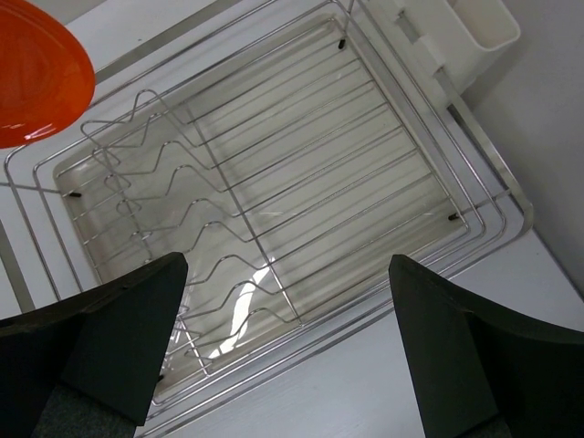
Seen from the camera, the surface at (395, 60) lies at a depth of 34.6cm.
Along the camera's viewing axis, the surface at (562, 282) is 39.0cm out.
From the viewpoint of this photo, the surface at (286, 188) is 40.2cm away.
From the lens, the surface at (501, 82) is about 35.6cm away.
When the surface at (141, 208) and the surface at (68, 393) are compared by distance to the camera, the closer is the surface at (68, 393).
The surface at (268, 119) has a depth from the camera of 41.8cm.
